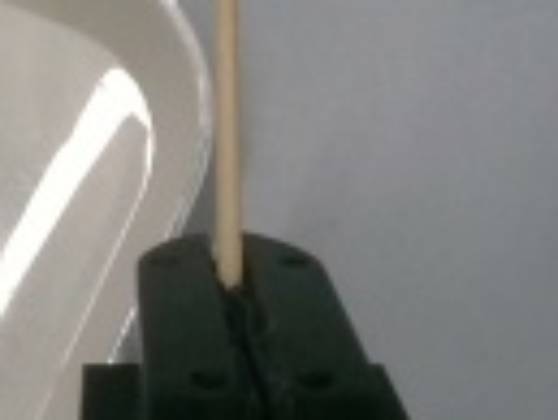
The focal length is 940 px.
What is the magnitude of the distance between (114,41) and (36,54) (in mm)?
13

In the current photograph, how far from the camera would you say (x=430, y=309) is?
152mm

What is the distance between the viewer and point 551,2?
0.543 ft

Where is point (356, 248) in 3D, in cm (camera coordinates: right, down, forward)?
(1.2, 0.6, 15.3)

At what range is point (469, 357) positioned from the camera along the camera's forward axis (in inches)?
5.92

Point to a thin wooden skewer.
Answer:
(227, 2)

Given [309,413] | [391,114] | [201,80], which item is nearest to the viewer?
[309,413]

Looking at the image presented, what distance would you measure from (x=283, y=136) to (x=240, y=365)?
7.5cm

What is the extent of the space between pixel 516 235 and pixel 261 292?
72mm

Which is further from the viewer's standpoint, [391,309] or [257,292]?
[391,309]

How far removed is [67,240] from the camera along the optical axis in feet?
0.48

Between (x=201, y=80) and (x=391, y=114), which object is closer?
(x=201, y=80)

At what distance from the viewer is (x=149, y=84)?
0.15 meters

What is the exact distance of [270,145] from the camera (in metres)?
0.15

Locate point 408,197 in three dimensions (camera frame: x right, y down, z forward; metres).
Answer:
(0.020, -0.002, 0.156)

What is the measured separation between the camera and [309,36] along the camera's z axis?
16.0 centimetres

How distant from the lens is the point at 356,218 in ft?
0.51

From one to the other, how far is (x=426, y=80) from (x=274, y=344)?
85 millimetres
